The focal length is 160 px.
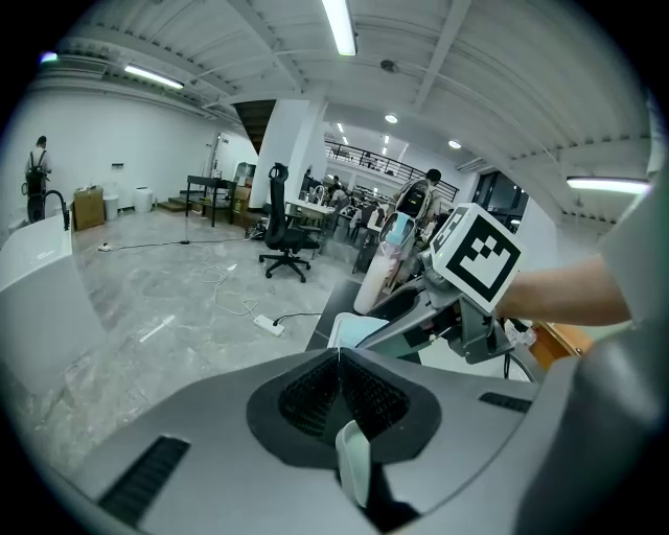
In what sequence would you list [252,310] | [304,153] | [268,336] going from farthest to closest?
[304,153] → [252,310] → [268,336]

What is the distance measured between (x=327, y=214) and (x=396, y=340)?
2.369 m

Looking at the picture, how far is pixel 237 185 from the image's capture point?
102.77 inches

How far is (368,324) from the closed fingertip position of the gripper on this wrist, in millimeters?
128

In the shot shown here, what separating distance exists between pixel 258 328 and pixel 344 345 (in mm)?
1067

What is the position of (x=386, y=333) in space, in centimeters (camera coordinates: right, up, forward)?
(5.0, -6.5, 15.3)

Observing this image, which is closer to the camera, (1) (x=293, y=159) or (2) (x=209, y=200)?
(1) (x=293, y=159)

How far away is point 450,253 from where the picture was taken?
0.362 ft

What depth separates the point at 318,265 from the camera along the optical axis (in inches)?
90.41

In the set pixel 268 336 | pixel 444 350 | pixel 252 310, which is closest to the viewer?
pixel 444 350

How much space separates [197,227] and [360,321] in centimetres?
325.4

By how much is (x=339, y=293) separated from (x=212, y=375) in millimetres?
894

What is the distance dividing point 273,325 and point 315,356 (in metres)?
1.153

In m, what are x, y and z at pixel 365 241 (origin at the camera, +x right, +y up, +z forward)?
(0.440, 0.459, 2.427)

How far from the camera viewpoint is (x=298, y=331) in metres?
1.136

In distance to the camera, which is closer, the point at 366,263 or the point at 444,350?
the point at 444,350

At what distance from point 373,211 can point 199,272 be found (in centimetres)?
262.4

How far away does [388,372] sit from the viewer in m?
0.072

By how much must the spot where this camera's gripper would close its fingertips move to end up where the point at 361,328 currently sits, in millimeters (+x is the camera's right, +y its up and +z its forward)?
(27, -30, 109)

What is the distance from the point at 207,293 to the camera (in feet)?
3.652

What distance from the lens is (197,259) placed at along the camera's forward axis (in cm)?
143.7

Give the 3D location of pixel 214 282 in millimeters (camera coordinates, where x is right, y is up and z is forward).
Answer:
(-1135, -107, 1252)

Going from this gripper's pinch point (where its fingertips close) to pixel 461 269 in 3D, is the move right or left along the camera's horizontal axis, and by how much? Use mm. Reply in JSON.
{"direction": "right", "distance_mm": 92}

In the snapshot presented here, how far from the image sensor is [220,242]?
76.71 inches

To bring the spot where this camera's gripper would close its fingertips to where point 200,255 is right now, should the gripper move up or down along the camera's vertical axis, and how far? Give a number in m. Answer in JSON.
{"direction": "up", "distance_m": 0.240}

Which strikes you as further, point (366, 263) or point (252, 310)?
point (366, 263)

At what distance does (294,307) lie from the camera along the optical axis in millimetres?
1358
